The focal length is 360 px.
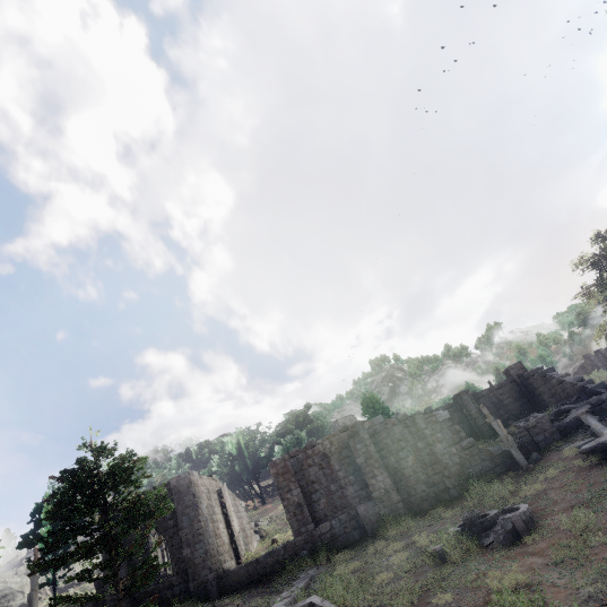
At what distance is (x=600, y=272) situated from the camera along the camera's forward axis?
854 inches

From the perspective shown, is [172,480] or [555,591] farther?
[172,480]

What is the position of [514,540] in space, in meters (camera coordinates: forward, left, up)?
(11.40, -6.95, -7.90)

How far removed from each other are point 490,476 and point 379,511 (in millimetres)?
6276

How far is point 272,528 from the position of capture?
106 feet

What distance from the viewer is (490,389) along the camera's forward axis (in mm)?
29919

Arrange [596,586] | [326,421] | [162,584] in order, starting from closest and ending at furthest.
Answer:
[596,586]
[162,584]
[326,421]

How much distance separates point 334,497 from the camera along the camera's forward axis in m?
20.3

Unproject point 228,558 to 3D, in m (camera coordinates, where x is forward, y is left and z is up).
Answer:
(22.37, 4.84, -16.75)

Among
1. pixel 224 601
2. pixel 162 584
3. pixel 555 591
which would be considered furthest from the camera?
pixel 162 584

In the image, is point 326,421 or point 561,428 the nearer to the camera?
point 561,428

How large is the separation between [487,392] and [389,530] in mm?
16995

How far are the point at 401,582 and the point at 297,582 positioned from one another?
21.6 ft

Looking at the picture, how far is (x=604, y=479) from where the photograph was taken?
12.7 metres

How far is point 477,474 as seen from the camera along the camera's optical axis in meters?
19.4

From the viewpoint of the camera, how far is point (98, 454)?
13.3 m

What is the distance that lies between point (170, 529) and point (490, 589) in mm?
18087

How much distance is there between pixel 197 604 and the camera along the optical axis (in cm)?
1777

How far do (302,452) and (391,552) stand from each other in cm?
811

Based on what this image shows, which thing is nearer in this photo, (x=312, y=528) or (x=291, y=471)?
(x=312, y=528)

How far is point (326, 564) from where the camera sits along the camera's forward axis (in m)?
17.0

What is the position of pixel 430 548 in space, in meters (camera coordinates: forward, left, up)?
(12.31, -4.50, -8.83)

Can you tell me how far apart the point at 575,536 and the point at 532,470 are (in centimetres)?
733
